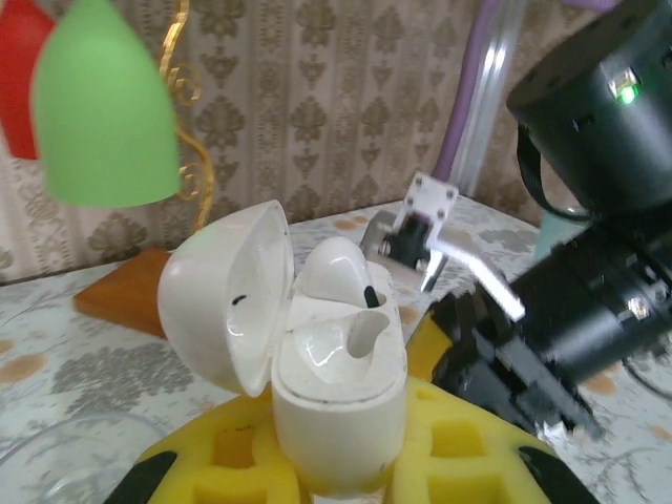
In this image, which is closer: the charging case @ <336, 379> or the point at <19, 370>?
(A) the charging case @ <336, 379> (B) the point at <19, 370>

(A)

What's the camera's distance to the seated earbud @ <336, 266>?
(A) 336 millimeters (B) 77 millimeters (C) 703 millimeters (D) 161 millimeters

(B)

Range to the point at <515, 131>?
(A) 825 millimeters (B) 573 millimeters

(A)

Depth of the point at <80, 130> from the viewer?
(A) 728 millimeters (B) 406 millimeters (C) 127 millimeters (D) 227 millimeters

(D)

Which is more close to camera, the point at <447, 315> or the point at <24, 66>?
(A) the point at <24, 66> (B) the point at <447, 315>

(B)

I'd like to know how much farther the point at <159, 269> is than the point at <89, 433> from where the camera is.
(A) 87 millimeters (B) 170 millimeters (C) 44 millimeters

(B)

